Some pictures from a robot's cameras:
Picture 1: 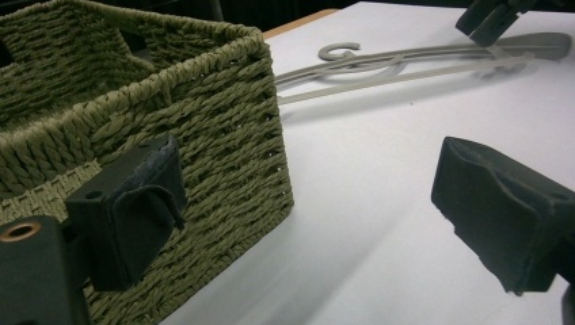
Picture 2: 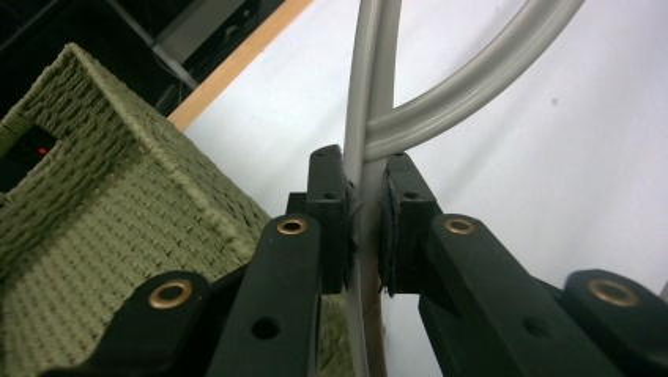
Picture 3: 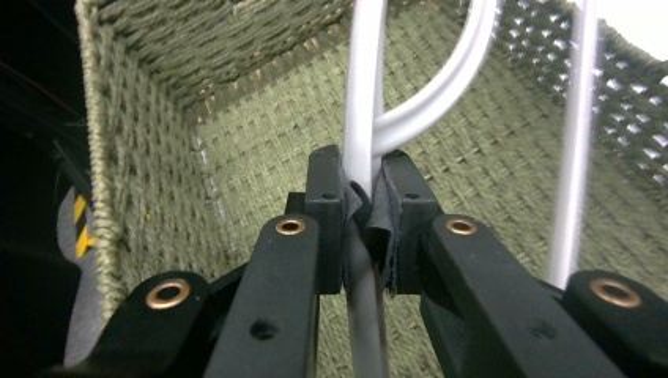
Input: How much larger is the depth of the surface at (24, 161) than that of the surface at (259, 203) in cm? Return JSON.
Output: {"value_cm": 76.9}
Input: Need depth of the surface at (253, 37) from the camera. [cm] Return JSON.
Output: {"value_cm": 28.9}
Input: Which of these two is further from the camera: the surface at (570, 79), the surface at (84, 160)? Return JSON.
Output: {"value": "surface at (84, 160)"}
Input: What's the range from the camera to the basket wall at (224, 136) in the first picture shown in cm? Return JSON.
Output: {"value_cm": 14.1}
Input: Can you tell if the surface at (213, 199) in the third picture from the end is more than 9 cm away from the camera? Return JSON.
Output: {"value": true}
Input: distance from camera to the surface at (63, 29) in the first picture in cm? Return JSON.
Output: {"value_cm": 36.5}
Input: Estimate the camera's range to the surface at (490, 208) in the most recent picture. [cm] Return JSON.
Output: {"value_cm": 21.5}
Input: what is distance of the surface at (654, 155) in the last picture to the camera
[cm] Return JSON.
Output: {"value_cm": 18.3}
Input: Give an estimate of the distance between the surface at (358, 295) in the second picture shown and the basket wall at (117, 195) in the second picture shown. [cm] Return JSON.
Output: {"value_cm": 36.7}
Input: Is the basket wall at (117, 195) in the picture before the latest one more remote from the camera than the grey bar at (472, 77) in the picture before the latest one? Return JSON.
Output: {"value": true}
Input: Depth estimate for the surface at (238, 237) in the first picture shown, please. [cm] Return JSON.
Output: {"value_cm": 17.5}
